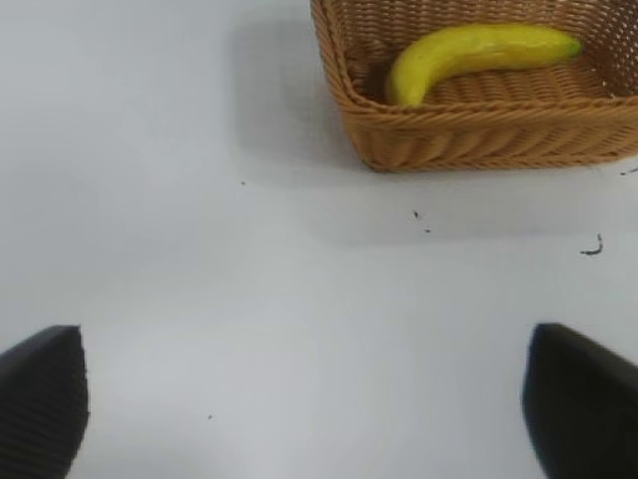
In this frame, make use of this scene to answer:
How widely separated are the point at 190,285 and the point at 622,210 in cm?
26.4

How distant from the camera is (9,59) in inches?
17.15

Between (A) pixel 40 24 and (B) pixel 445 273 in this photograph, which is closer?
(B) pixel 445 273

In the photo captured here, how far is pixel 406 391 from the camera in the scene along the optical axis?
31.9cm

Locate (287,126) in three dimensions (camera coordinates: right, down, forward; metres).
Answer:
(-0.020, -0.074, 0.420)

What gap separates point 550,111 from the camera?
0.333 meters

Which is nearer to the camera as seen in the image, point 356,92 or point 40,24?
point 356,92

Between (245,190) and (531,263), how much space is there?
0.564ft

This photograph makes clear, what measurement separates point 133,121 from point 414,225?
0.625 feet

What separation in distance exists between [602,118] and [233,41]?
257mm

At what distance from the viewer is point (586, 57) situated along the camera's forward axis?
1.529 feet

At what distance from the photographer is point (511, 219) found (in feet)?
1.268

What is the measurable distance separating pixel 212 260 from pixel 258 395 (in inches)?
3.23

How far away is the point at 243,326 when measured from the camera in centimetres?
33.3

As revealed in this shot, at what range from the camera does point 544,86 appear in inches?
17.39

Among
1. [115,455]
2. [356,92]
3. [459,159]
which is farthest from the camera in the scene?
[459,159]

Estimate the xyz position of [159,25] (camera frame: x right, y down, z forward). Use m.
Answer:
(-0.116, -0.156, 0.469)

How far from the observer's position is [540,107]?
0.332 meters

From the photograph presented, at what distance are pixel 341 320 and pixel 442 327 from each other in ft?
0.175

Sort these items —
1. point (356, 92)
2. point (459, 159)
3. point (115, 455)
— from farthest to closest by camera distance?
point (459, 159) → point (356, 92) → point (115, 455)

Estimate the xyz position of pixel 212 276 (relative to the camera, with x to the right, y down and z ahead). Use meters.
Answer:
(-0.058, 0.020, 0.349)

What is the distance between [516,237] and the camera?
38.0cm

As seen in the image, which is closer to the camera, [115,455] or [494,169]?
[115,455]
